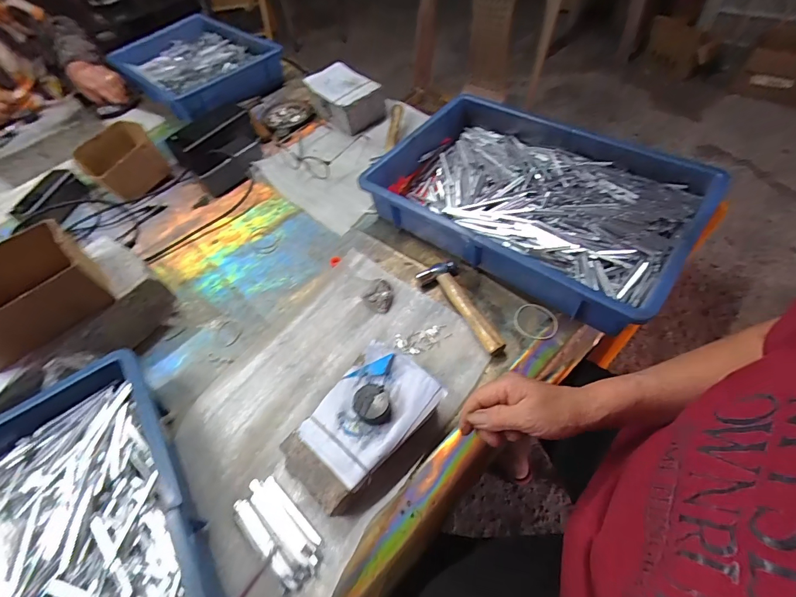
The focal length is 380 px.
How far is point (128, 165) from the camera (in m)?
0.718
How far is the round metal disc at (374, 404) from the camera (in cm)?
40.6
